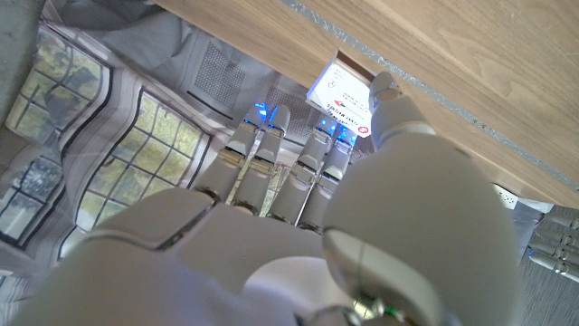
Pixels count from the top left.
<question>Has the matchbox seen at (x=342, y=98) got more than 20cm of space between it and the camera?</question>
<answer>No</answer>
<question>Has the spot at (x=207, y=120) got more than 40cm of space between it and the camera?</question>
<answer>Yes</answer>
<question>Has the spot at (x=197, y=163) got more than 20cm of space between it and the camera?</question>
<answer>Yes</answer>
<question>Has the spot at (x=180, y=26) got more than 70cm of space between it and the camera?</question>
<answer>No</answer>
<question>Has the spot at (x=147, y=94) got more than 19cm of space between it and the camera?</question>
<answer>Yes</answer>
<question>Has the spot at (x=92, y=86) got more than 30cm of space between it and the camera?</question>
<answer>Yes</answer>
